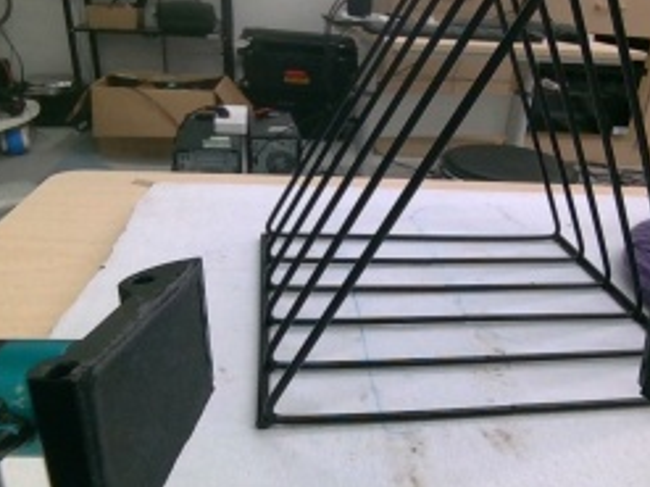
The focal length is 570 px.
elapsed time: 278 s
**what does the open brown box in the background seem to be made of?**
cardboard

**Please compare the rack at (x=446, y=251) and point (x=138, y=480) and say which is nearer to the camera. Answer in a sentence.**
Depth-wise, of the rack at (x=446, y=251) and point (x=138, y=480), the nearer is point (x=138, y=480).

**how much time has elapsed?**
278 s

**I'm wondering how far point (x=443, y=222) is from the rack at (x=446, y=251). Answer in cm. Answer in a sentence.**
As the crow flies, the rack at (x=446, y=251) to point (x=443, y=222) is 4.7 cm.

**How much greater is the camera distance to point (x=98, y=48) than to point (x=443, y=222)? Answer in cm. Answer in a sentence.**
Behind point (x=443, y=222), at a greater camera distance, sits point (x=98, y=48), by 273.6 cm.

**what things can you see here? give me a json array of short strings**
["black wire rack", "white sheet", "wooden table", "black gripper finger", "cardboard box", "black case", "purple object", "shelf"]

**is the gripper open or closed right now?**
looks open

